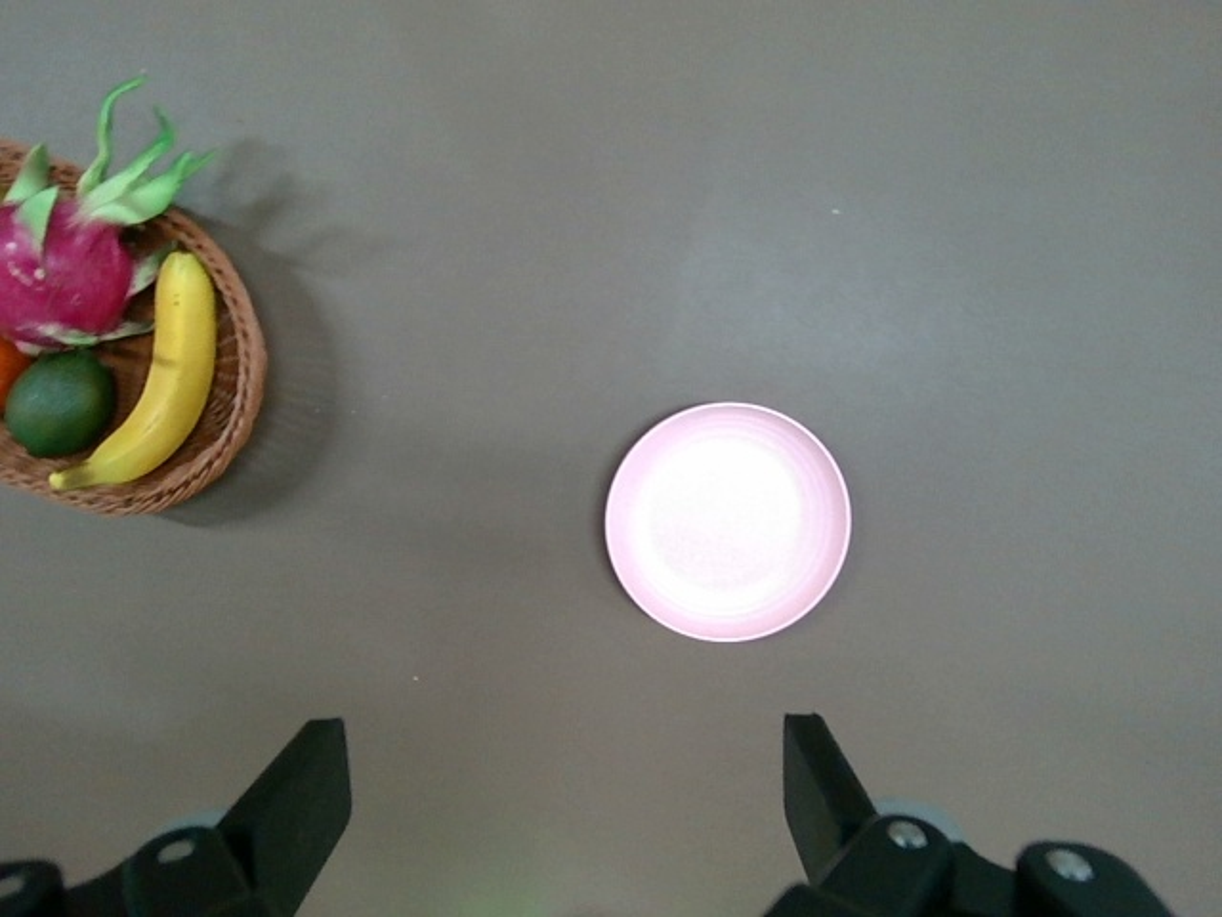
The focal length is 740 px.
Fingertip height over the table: 455 millimetres.
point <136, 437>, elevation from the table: 67 millimetres.
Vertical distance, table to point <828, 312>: 0 millimetres.
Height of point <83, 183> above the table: 87 millimetres.
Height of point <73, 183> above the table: 66 millimetres.
